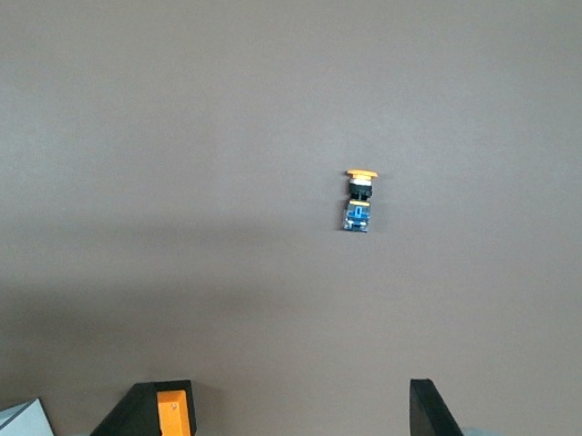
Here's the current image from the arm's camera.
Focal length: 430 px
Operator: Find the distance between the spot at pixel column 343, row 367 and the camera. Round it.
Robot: 0.58 metres.
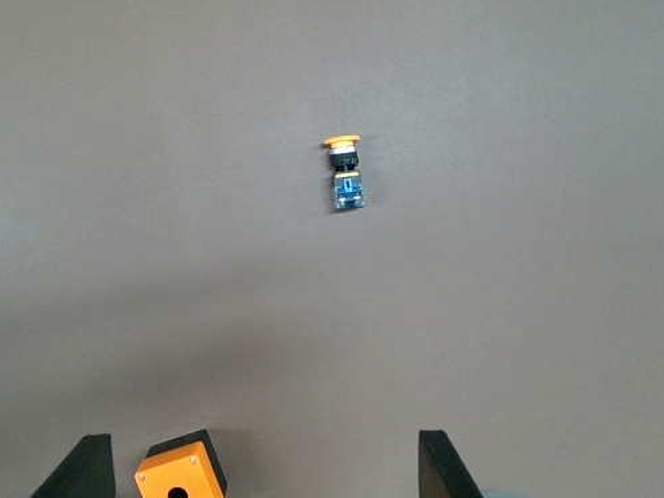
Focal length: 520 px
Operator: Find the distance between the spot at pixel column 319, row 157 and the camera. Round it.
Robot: 0.57 metres.
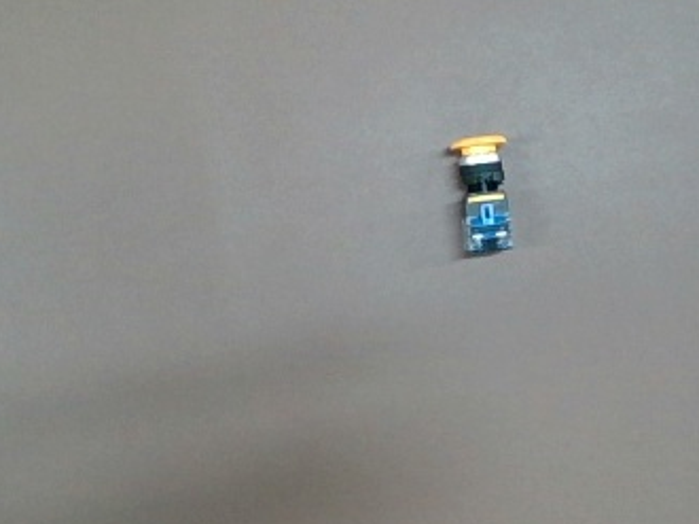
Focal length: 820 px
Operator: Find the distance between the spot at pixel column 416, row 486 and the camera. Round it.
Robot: 0.59 metres.
